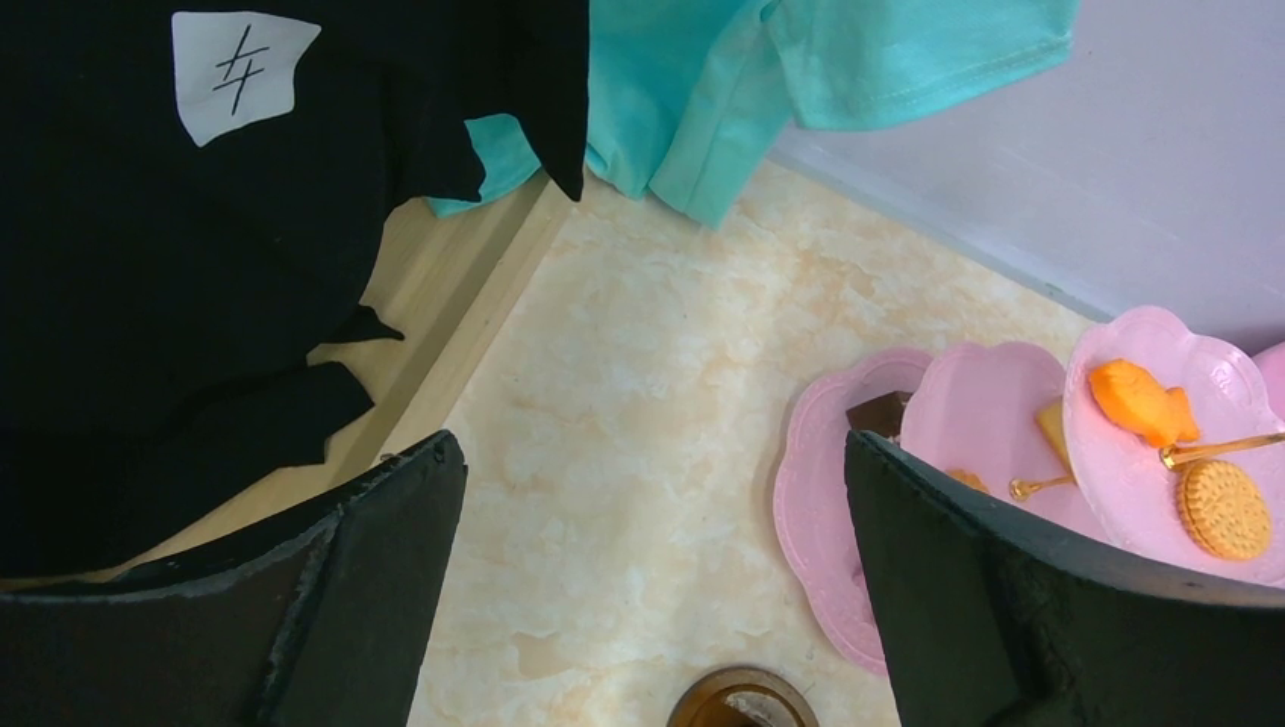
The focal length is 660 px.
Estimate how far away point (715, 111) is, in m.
0.411
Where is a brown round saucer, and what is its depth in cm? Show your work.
Position in the image: (738, 697)
Endpoints: (682, 696), (802, 696)
Span in the image = 802 - 682 = 120 px
True span ≈ 8.3 cm
Distance = focal length * true span / span in the image = 660 * 8.3 / 120 = 45.7 cm
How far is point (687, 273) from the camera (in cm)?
54.3
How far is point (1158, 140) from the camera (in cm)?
49.4
